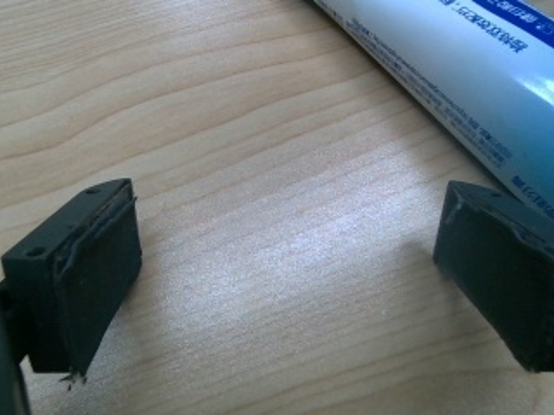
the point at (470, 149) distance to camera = 0.11 m
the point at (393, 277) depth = 0.10 m
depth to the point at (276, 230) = 0.11 m
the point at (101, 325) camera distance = 0.07 m
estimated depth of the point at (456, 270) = 0.09 m
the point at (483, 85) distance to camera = 0.10 m
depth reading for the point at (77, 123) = 0.12 m
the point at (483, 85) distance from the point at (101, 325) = 0.11 m
